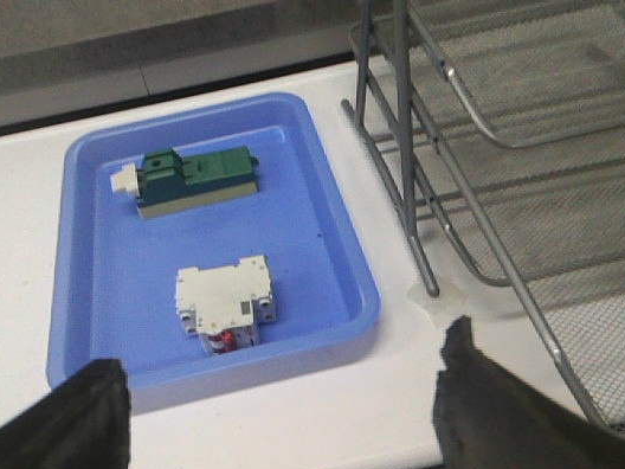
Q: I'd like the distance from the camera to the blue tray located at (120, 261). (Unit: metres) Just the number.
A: 0.545
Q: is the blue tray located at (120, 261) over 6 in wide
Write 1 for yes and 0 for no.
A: 1
